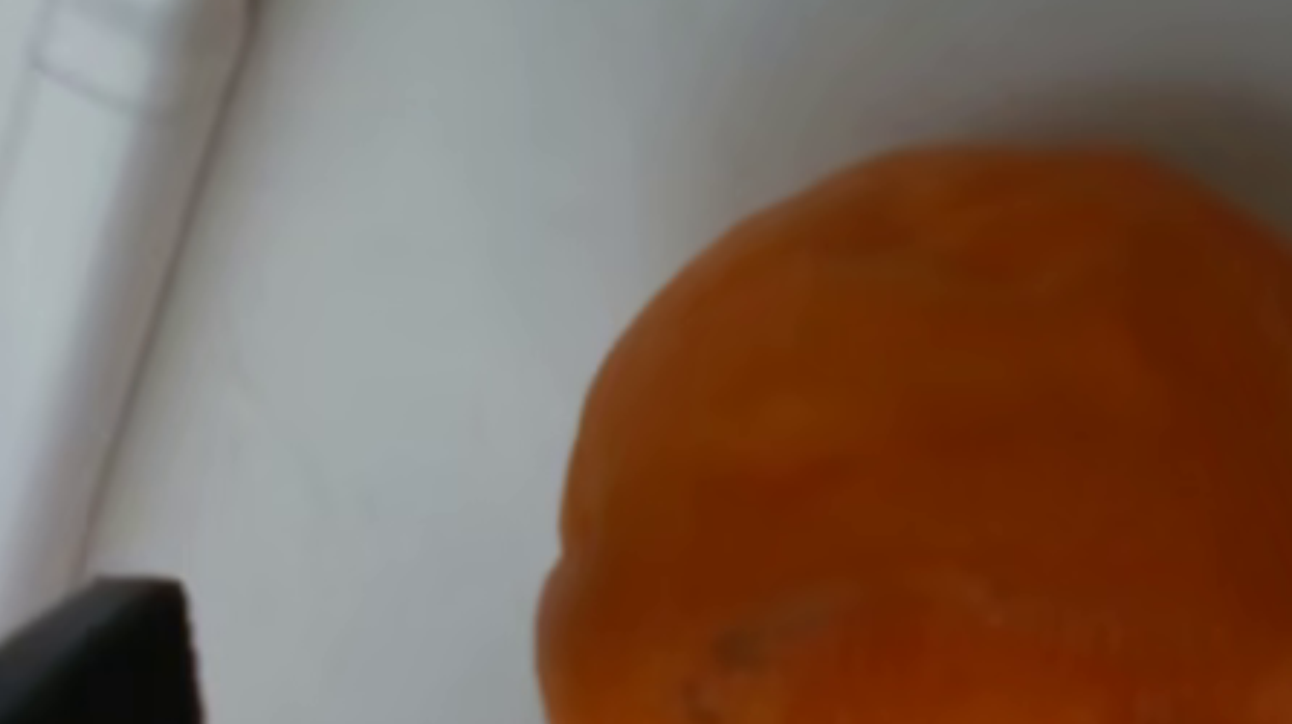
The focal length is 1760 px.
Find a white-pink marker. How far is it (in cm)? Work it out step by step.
Location: (143, 33)
Edges: (5, 166), (185, 222)
Size in pixels = √((185 − 5)² + (222 − 166)²) = 189 px
Real size ≈ 1.7 cm
Distance = focal length × real size / size in pixels = 1760 × 1.7 / 189 = 15.8 cm
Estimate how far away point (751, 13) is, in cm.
16.3
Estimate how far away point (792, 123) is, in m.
0.166
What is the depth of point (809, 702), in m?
0.120
